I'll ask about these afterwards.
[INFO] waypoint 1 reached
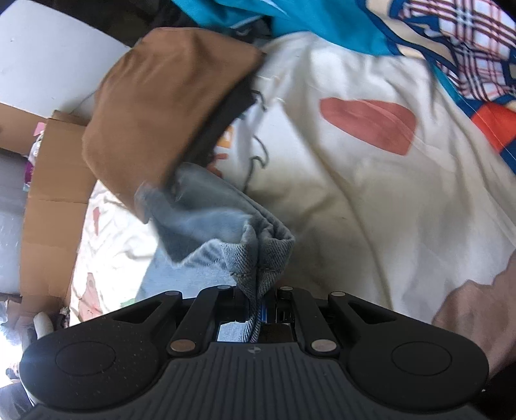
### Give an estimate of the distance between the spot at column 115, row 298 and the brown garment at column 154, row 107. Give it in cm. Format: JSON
{"estimate_cm": 36.0}

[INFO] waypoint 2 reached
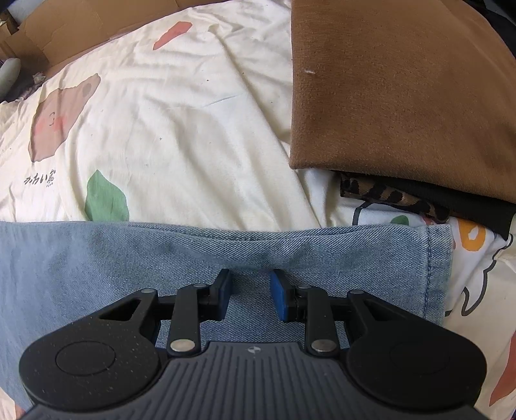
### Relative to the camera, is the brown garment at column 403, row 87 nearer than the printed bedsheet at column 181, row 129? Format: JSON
{"estimate": true}

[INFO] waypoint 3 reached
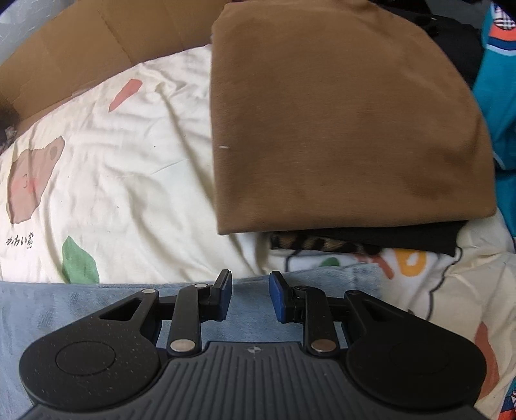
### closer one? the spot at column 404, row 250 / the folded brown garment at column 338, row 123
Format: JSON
{"estimate": "folded brown garment at column 338, row 123"}

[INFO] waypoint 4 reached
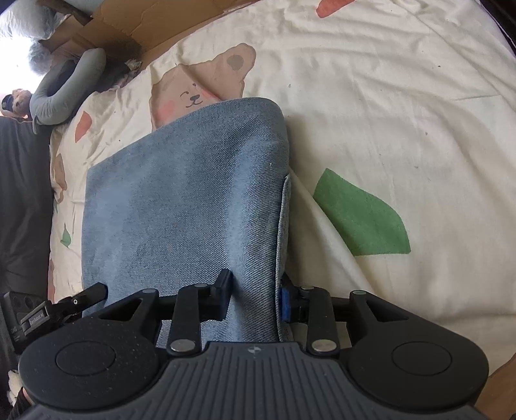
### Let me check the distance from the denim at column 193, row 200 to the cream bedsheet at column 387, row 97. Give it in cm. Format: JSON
{"estimate_cm": 16.4}

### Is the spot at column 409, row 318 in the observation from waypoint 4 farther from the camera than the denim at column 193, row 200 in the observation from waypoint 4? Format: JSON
{"estimate": false}

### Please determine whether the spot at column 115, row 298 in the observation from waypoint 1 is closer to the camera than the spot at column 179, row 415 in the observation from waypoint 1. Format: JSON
{"estimate": false}

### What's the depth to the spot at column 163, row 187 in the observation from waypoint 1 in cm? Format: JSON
{"estimate_cm": 28.7}

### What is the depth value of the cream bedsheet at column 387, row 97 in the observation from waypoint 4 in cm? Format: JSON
{"estimate_cm": 14.8}

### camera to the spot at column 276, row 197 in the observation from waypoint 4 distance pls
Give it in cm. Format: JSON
{"estimate_cm": 12.5}

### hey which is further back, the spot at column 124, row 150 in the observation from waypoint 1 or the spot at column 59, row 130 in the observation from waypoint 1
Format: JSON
{"estimate": "spot at column 59, row 130 in the observation from waypoint 1"}

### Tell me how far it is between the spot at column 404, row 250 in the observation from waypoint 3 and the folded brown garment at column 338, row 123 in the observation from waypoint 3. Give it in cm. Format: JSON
{"estimate_cm": 11.8}

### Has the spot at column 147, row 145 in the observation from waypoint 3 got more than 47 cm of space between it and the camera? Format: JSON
{"estimate": false}

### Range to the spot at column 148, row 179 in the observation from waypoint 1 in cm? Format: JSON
{"estimate_cm": 28.6}

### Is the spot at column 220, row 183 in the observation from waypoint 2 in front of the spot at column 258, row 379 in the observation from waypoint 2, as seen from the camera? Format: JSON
{"estimate": false}

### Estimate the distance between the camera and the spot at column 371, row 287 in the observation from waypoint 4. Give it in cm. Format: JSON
{"estimate_cm": 13.1}

